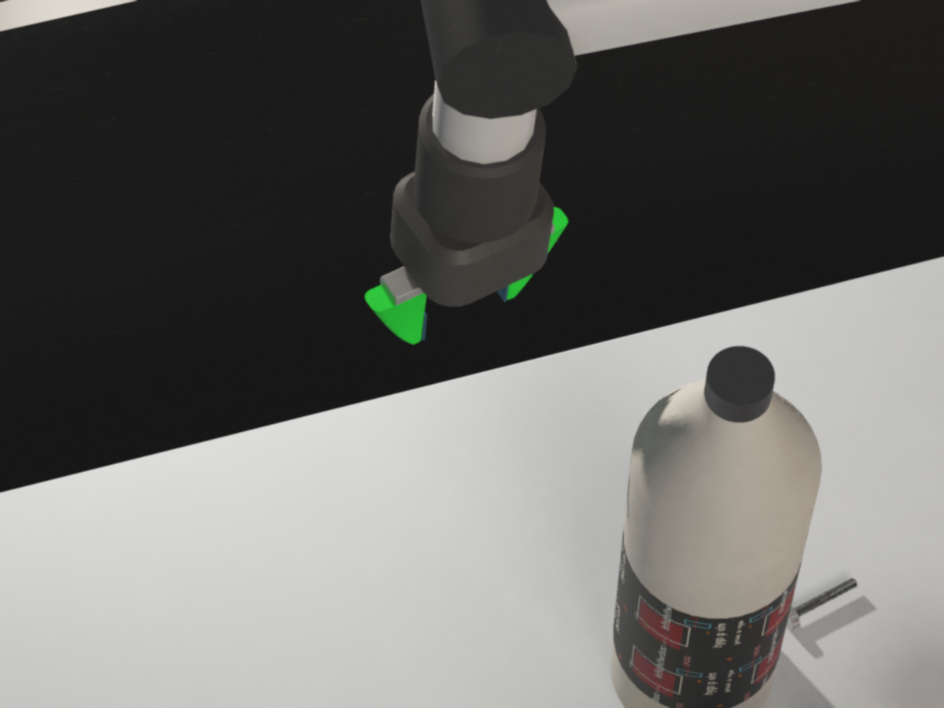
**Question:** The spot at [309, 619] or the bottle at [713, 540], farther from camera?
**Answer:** spot at [309, 619]

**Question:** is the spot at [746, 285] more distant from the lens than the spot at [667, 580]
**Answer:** yep

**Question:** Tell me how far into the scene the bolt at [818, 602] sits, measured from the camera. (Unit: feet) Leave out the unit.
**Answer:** 4.7

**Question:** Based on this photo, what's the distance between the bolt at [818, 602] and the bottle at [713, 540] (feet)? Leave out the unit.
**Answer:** 0.8

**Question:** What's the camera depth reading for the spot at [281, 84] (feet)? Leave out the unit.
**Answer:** 5.3

